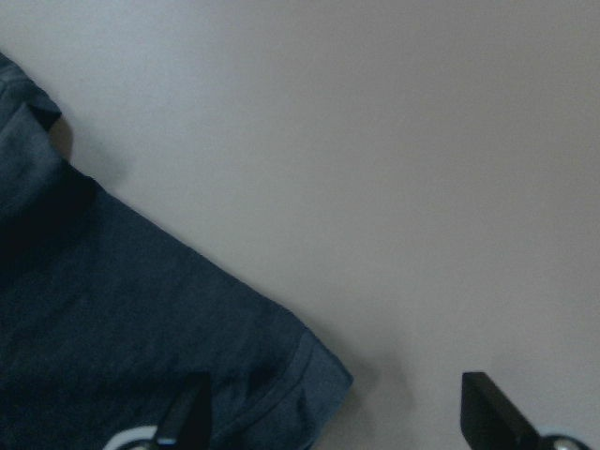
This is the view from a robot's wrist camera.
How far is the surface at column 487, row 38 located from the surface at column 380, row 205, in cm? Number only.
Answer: 11.2
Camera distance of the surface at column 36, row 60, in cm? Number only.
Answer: 21.2
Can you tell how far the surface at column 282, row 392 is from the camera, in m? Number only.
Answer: 0.170
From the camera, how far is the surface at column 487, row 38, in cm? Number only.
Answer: 22.8
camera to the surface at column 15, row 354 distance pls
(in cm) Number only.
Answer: 16.6
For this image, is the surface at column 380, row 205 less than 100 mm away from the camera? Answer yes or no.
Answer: no
